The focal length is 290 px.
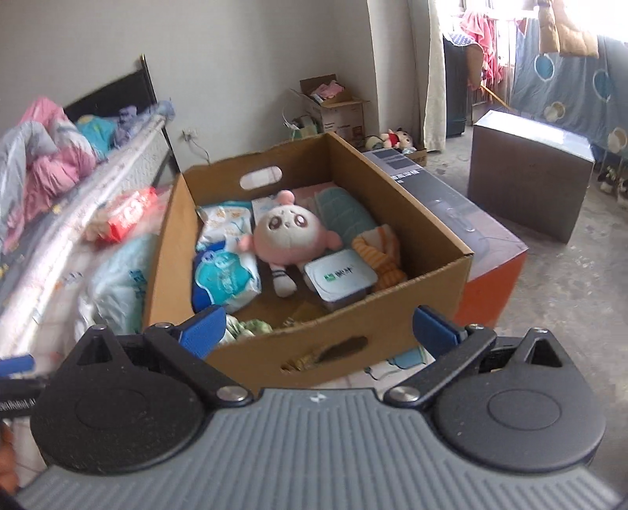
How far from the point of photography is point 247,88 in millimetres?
1826

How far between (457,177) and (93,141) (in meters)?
2.017

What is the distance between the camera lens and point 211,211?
49.6 centimetres

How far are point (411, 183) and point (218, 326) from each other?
0.631 metres

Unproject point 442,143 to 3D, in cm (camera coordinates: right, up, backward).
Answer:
(79.5, 61.7, -169.3)

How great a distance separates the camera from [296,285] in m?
0.378

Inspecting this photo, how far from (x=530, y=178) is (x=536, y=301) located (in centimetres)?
51.1

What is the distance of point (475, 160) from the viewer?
43.97 inches

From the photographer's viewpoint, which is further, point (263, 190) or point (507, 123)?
point (507, 123)

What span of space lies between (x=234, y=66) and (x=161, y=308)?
1.980 m

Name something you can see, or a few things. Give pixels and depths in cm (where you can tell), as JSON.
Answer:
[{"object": "yogurt cup", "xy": [340, 281], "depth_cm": 29.8}, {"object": "orange striped cloth", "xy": [379, 251], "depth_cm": 31.2}, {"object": "open cardboard box", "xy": [326, 341], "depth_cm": 23.7}, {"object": "pink plush toy", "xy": [289, 232], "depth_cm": 37.6}, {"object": "grey box", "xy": [530, 177], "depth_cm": 94.2}, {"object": "green scrunchie", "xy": [251, 328]}]

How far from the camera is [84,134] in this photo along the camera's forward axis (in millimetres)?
1129

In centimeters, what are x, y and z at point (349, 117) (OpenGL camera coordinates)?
(20.2, 79.9, -178.5)

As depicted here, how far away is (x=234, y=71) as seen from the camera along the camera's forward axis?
1729 millimetres

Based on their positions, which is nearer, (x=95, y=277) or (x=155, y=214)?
(x=95, y=277)

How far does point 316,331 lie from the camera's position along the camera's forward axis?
22.5 cm

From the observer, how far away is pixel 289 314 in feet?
1.142

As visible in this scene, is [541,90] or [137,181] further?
[541,90]
